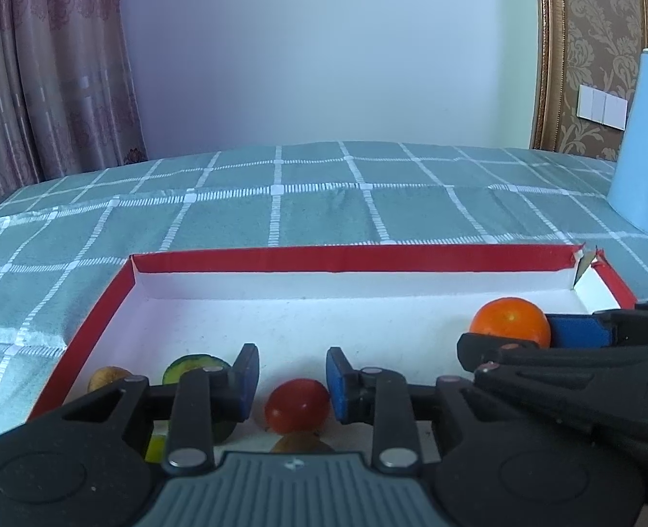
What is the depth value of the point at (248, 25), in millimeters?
It's about 829 mm away.

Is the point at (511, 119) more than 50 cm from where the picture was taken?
yes

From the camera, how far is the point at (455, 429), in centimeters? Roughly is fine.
That's 7 cm.

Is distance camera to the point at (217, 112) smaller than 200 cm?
yes

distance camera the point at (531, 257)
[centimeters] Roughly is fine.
Close to 21 cm.

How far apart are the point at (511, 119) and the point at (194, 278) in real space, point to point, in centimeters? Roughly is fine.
Close to 97 cm.

